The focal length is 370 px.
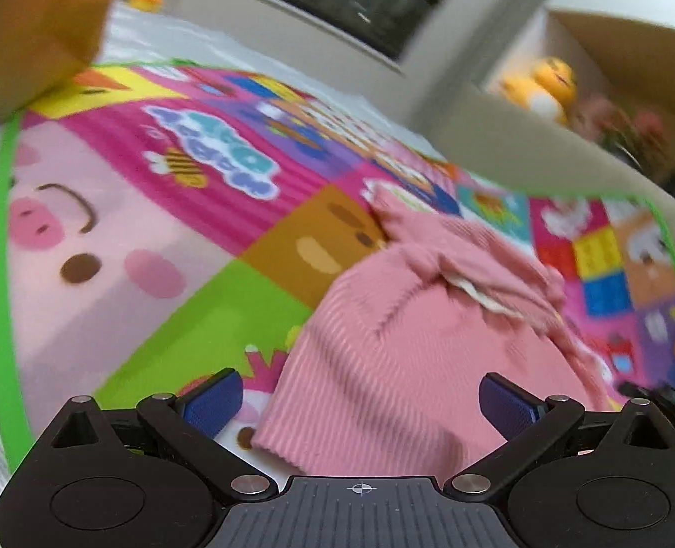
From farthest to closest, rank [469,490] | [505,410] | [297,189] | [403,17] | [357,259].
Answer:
1. [403,17]
2. [297,189]
3. [357,259]
4. [505,410]
5. [469,490]

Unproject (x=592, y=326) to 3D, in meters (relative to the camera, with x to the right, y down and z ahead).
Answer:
(0.445, 0.089, 0.542)

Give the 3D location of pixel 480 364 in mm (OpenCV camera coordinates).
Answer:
(98, 62, 239)

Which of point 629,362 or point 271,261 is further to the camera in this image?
point 629,362

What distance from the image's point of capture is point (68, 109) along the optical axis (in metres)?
0.227

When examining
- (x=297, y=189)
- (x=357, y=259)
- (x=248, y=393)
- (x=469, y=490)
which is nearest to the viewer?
(x=469, y=490)

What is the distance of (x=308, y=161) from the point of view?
1.299ft

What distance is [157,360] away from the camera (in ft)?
0.444

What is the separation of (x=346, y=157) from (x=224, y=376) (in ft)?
1.423

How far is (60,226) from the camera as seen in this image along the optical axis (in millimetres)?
150

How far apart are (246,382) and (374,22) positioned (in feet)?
7.927

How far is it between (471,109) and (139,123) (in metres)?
1.289

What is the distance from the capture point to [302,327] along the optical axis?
196mm

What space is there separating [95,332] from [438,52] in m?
2.379

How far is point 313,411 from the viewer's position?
0.139 m

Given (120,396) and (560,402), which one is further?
(120,396)

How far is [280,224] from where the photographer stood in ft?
0.863

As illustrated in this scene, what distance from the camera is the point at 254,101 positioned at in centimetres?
51.4

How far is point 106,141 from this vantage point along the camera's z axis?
8.77 inches

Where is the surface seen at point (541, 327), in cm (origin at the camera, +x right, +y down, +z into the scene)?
(20.5, 5.3, 33.7)

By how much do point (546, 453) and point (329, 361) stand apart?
107mm

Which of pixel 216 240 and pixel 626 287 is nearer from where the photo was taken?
pixel 216 240

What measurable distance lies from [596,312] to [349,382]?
62.0 centimetres
